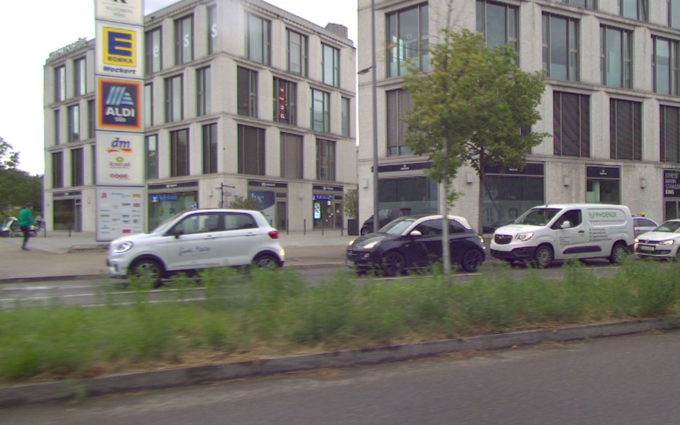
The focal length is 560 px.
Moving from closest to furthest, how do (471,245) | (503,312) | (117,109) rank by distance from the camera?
(503,312)
(471,245)
(117,109)

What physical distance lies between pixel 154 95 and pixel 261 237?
35.5m

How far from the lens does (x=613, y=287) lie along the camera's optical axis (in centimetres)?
798

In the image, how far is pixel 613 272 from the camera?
8238mm

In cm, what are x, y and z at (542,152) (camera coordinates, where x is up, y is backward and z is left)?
(302, -2803, -1058)

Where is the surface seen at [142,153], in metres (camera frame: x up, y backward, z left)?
(2.11, -21.78, 7.32)

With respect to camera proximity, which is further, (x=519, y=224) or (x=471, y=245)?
(x=519, y=224)

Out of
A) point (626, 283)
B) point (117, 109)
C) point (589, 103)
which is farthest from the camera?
point (589, 103)

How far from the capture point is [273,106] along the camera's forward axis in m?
43.4

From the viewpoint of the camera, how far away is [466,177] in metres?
26.2

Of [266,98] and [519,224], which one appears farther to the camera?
[266,98]

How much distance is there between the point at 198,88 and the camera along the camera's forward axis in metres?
41.0

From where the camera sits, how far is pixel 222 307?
673cm

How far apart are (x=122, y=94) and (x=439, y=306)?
60.0 ft

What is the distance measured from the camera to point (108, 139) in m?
21.4

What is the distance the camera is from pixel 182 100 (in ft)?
137

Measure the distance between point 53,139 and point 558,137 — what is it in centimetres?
4882

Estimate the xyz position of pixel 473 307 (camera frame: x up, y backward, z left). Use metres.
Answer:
(-1.11, -6.68, -1.65)

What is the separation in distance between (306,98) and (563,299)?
1596 inches

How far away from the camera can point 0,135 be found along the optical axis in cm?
4134

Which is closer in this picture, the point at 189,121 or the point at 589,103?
the point at 589,103

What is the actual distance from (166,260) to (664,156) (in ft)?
103

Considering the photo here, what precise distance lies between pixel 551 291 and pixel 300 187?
38.1 meters
